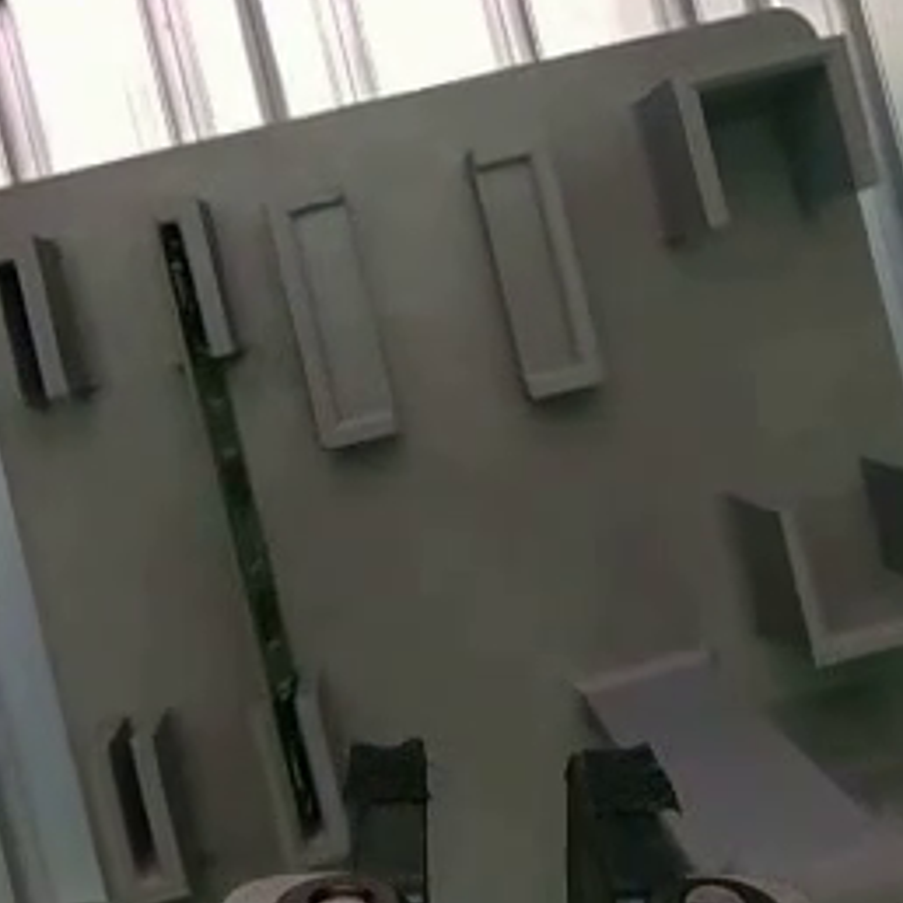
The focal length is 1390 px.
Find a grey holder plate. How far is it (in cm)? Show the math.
Pixel: (554, 320)
Edges: (388, 103), (559, 836)
Apparent span = sqrt((559 - 388)^2 + (836 - 103)^2) = 753 px
Physical span: about 17.2 cm
Distance = focal length * physical span / apparent span = 1390 * 17.2 / 753 = 31.8 cm
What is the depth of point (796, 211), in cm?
32.5
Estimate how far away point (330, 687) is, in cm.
31.7
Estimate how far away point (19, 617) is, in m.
0.32
